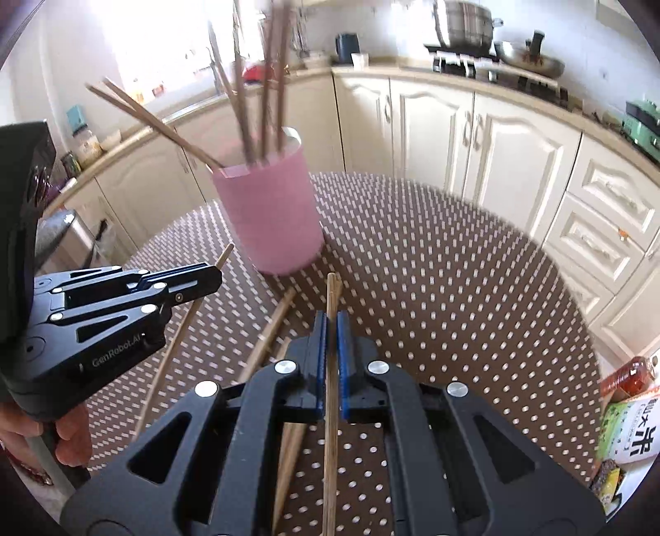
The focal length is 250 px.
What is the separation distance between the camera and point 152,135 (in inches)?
29.72

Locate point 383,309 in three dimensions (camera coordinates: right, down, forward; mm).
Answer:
(40, 41, 189)

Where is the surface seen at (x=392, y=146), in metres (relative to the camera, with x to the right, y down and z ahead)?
(0.279, -0.504, 1.078)

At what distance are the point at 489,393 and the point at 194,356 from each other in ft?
0.730

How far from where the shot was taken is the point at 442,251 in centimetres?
22.0

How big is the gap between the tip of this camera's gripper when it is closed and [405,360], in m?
0.066

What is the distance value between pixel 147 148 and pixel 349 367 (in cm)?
113.4

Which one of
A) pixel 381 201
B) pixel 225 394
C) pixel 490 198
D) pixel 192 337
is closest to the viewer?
pixel 225 394

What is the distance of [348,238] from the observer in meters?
0.250

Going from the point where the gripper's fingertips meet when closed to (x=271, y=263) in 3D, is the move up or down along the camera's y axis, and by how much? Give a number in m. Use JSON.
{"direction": "up", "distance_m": 0.030}

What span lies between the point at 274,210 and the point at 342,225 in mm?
95

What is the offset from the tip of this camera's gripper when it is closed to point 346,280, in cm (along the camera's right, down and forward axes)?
(1.2, -1.6, 8.5)

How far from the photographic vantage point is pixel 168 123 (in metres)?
0.773

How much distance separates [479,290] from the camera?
18.5 centimetres

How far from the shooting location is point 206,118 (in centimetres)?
86.6

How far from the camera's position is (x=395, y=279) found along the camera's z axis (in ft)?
0.684

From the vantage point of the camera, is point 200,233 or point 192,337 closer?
point 192,337

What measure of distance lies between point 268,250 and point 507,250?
0.735 feet

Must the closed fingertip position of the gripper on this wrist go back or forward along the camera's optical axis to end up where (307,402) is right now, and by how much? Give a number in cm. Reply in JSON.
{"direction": "back", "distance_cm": 6.1}

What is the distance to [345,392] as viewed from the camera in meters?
0.072

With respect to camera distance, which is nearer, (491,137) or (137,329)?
(137,329)

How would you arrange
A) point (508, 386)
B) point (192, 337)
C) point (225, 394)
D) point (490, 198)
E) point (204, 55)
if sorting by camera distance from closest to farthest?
point (225, 394) → point (508, 386) → point (192, 337) → point (490, 198) → point (204, 55)

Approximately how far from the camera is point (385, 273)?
0.698ft

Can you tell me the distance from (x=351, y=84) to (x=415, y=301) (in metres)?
1.195

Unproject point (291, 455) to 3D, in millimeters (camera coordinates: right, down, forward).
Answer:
(-25, 122, 119)

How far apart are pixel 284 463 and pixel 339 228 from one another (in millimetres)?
214

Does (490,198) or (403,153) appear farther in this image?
(403,153)
